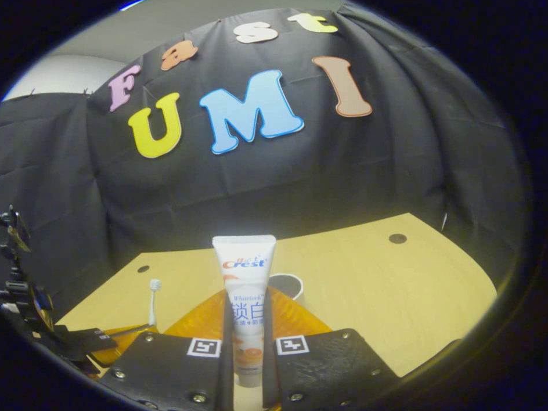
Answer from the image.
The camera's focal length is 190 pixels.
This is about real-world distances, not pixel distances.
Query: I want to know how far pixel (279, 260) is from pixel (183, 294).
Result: Just about 10.2 in.
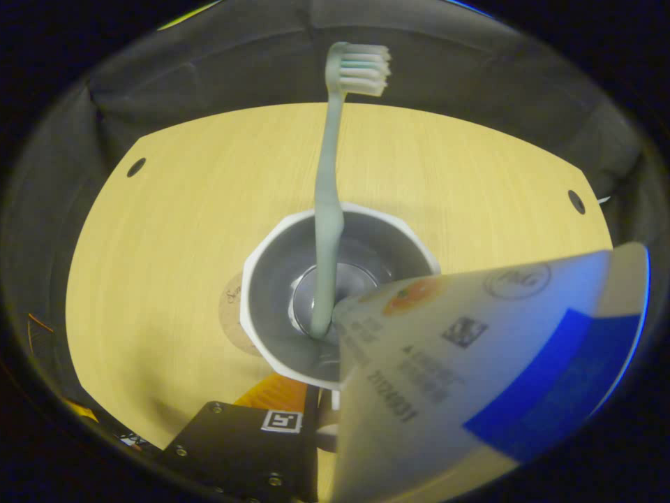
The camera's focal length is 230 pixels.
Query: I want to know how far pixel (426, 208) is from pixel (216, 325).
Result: Just about 9.3 in.
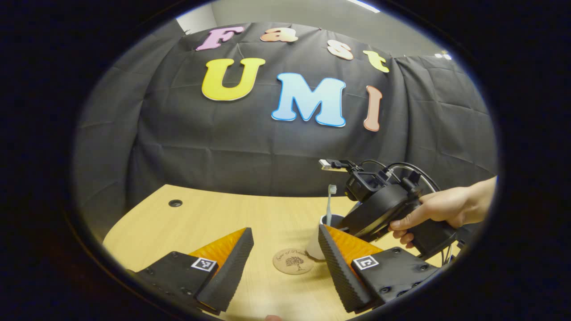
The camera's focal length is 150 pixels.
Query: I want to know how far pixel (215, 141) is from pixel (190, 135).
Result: Just about 6.4 in.
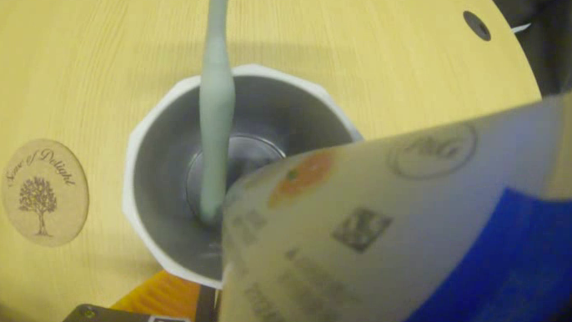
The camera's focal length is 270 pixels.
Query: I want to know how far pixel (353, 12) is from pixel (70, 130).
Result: Just about 10.0 in.
